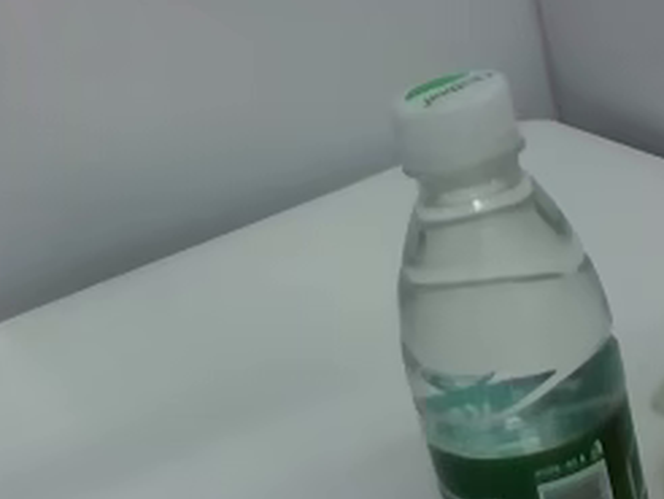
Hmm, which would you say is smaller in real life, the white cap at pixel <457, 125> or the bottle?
white cap
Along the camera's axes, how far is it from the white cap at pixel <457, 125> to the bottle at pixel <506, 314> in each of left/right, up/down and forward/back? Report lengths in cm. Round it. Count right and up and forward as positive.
(1, -5, 1)
